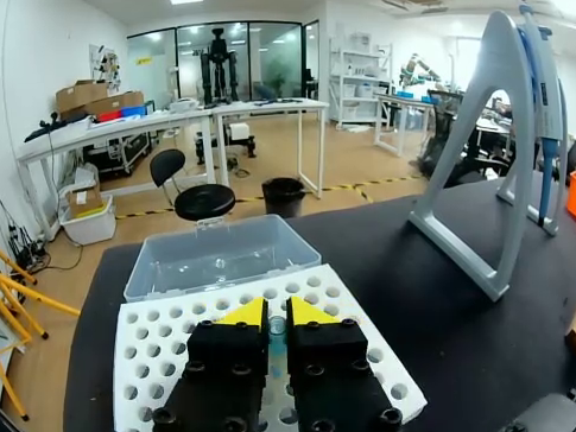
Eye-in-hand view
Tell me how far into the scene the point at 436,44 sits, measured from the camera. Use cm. That's 404.8 cm.
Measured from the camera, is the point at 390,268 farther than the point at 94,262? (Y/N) N
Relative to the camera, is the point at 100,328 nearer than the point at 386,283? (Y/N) Y
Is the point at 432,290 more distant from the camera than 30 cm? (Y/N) N
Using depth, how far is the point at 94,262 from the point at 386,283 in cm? ~167.2 cm
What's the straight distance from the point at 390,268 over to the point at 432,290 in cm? ~5.1 cm
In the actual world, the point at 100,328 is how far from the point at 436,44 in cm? I get 666.3 cm.
